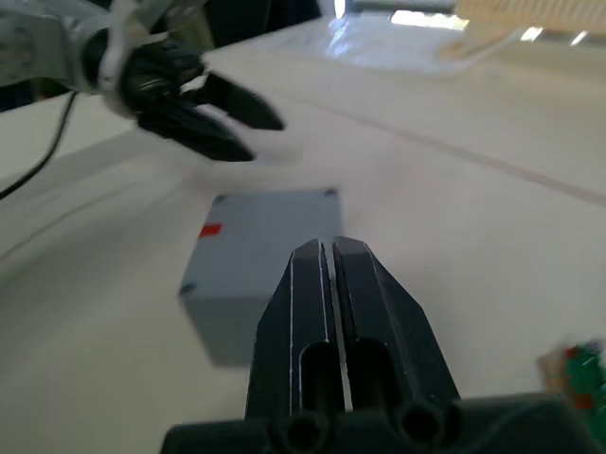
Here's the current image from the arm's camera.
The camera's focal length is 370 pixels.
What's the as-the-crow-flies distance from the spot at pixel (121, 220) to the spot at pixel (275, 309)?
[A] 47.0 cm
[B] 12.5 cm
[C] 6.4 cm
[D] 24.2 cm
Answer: [D] 24.2 cm
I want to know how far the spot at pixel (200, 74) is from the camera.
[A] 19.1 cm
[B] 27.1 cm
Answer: [B] 27.1 cm
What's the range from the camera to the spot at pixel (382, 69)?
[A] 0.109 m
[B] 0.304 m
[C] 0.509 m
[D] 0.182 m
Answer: [C] 0.509 m
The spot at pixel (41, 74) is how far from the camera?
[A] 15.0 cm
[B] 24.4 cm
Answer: [B] 24.4 cm
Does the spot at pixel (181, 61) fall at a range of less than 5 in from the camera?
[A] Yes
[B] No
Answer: [B] No
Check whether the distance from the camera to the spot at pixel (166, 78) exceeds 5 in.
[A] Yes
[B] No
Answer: [A] Yes
